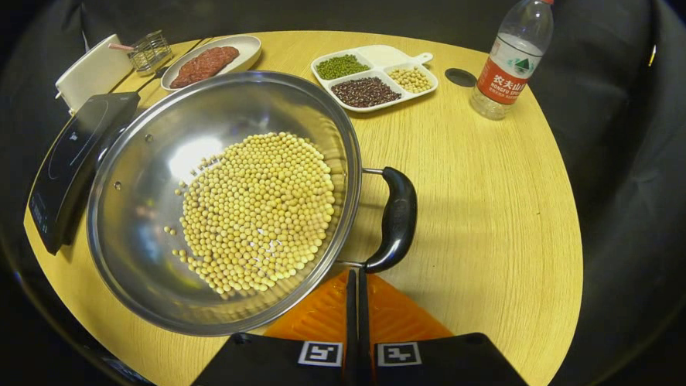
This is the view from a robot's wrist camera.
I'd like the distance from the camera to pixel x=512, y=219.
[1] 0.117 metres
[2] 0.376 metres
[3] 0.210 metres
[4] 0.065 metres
3
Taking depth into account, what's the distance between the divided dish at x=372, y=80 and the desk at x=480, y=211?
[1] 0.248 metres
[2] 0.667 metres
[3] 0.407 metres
1
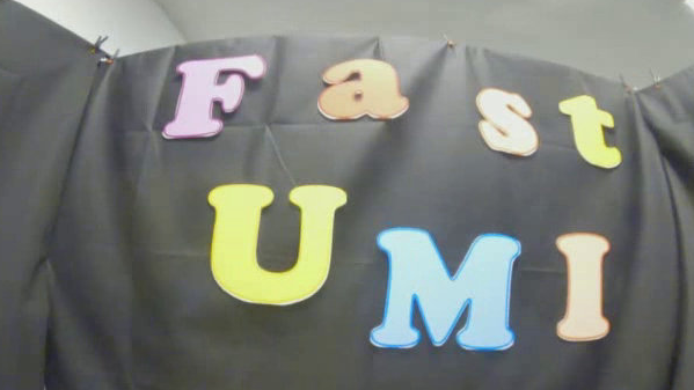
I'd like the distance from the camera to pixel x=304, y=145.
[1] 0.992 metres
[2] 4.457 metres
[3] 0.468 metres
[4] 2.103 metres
1
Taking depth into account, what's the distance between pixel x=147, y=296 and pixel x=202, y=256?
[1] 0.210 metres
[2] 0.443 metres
1
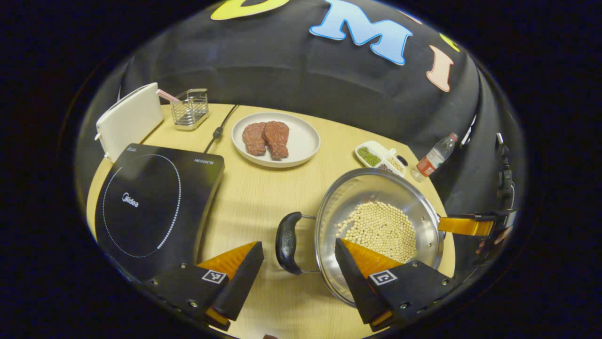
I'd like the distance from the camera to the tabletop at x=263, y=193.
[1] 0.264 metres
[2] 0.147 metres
1
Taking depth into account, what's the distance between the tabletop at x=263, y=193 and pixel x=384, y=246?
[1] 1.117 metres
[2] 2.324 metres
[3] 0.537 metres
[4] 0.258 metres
4
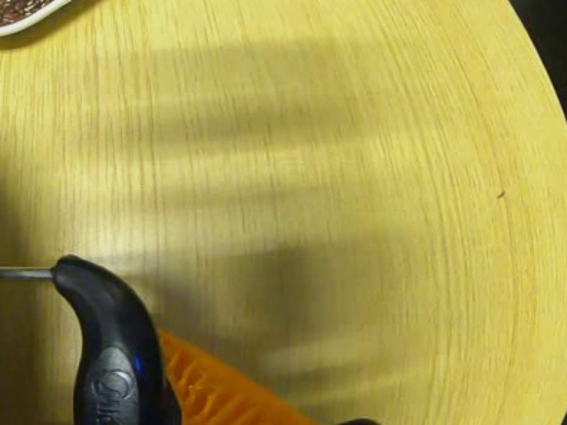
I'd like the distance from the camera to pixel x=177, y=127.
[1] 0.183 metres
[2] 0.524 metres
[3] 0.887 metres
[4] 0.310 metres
1
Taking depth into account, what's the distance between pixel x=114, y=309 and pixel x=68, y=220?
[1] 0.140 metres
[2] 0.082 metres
2
